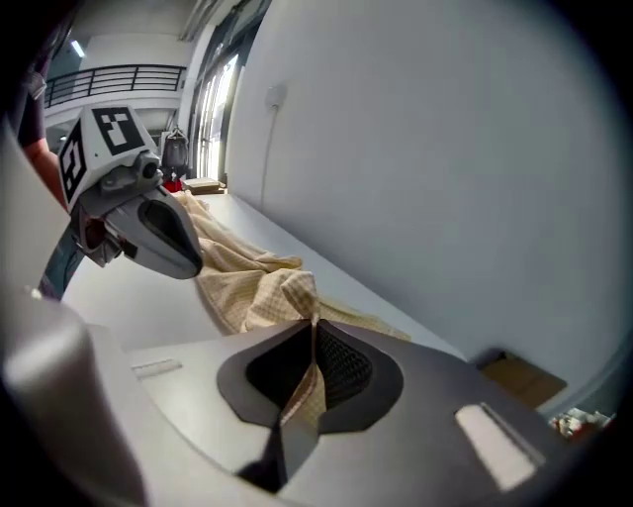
Q: Where along the depth axis is point 297,250, counting from the camera? Use millimetres. A rough figure will do.
A: 399 mm
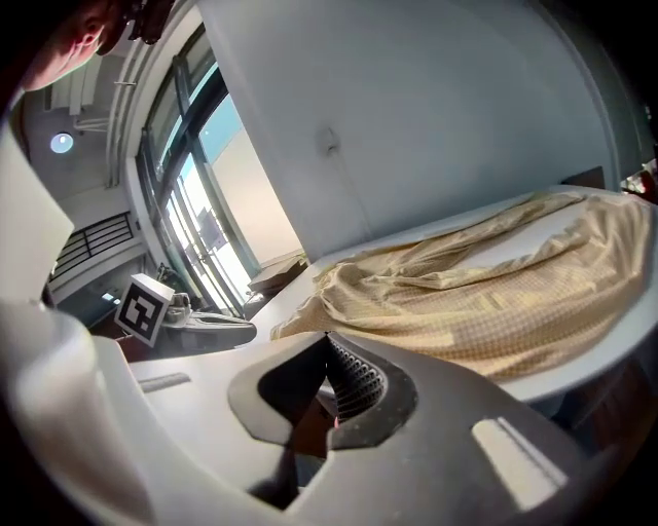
Q: Where along the depth axis is point 291,148, counting from the camera? Use millimetres. A rough figure will do.
A: 677 mm
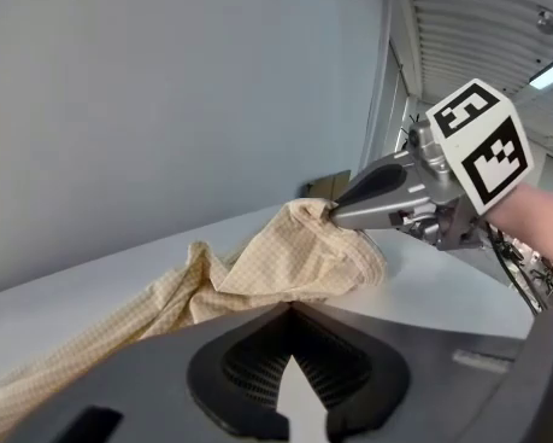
Q: Where along the depth axis is point 243,50, counting from the camera? Use millimetres. A rough figure will do.
A: 343 mm
